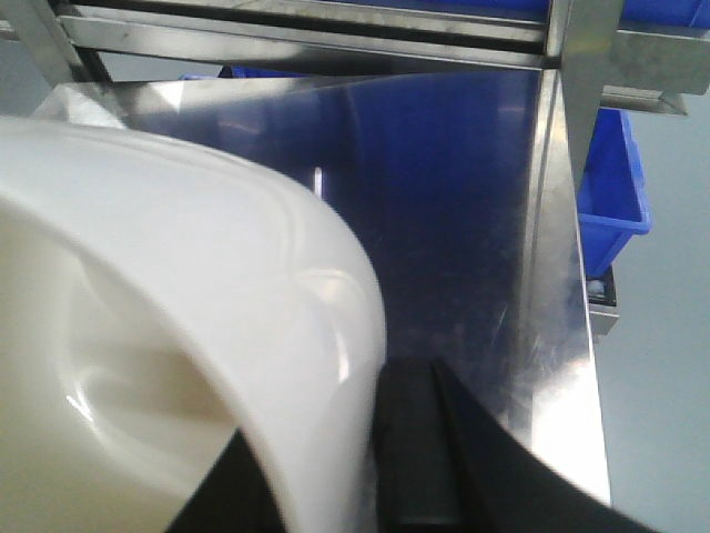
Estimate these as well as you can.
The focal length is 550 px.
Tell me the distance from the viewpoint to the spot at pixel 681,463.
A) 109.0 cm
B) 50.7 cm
A) 109.0 cm

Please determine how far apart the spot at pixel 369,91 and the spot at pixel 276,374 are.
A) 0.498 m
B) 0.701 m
A) 0.498 m

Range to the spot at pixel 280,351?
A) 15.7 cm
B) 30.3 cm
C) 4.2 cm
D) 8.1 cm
D) 8.1 cm

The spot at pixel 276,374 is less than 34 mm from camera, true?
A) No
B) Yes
A) No

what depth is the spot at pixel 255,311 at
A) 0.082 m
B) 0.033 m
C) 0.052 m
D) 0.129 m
A) 0.082 m

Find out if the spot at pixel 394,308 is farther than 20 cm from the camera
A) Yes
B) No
A) Yes

